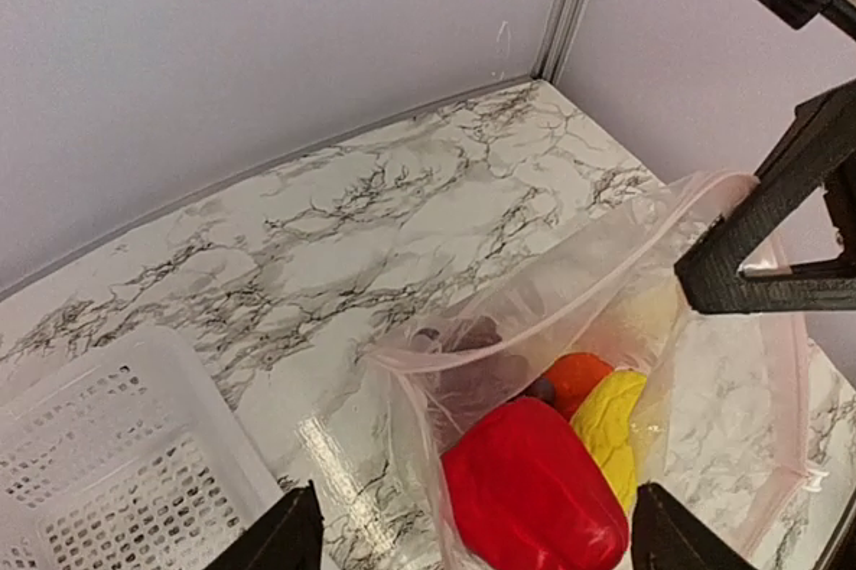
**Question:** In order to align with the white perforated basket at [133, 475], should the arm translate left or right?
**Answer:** left

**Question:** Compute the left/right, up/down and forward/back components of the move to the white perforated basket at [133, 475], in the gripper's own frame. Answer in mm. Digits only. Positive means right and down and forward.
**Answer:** [-276, 199, 141]

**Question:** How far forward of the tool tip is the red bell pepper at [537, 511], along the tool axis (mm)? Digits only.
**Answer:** 52

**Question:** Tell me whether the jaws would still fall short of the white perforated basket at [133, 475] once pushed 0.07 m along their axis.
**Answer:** yes

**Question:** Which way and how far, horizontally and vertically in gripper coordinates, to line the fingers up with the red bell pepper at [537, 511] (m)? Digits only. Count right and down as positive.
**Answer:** [0.025, 0.072]

